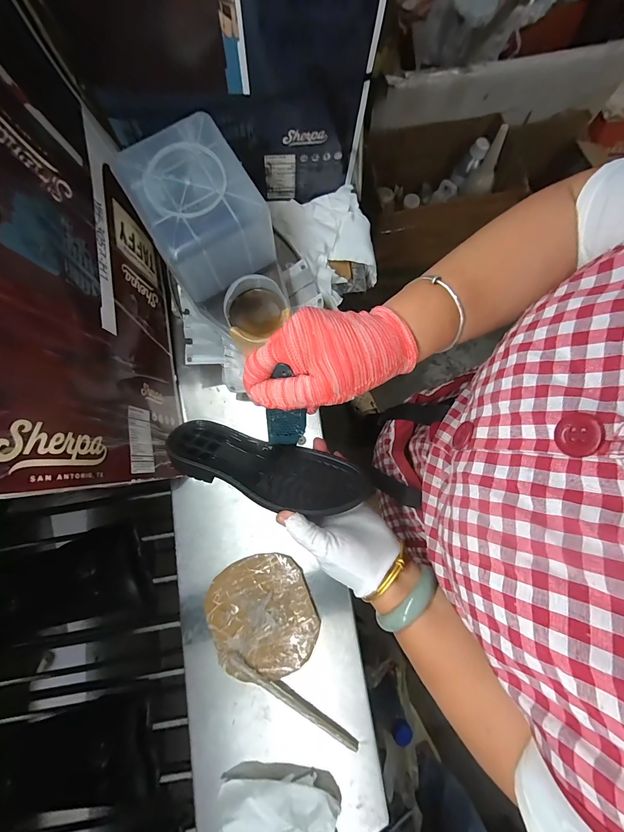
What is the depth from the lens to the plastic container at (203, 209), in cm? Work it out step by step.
Edges: (157, 132), (242, 276)
Real span parallel to the image plane: about 22.7 cm
Span in pixels = sqrt((242 - 157)^2 + (276 - 132)^2) = 167 px
Focal length: about 340 px
Distance = focal length * real span / span in pixels = 340 * 22.7 / 167 = 46.2 cm
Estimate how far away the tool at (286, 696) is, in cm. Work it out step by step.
Edges: (230, 658), (358, 744)
Real span parallel to the image plane: about 20.5 cm
Span in pixels = sqrt((358 - 230)^2 + (744 - 658)^2) = 154 px
Distance = focal length * real span / span in pixels = 340 * 20.5 / 154 = 45.3 cm
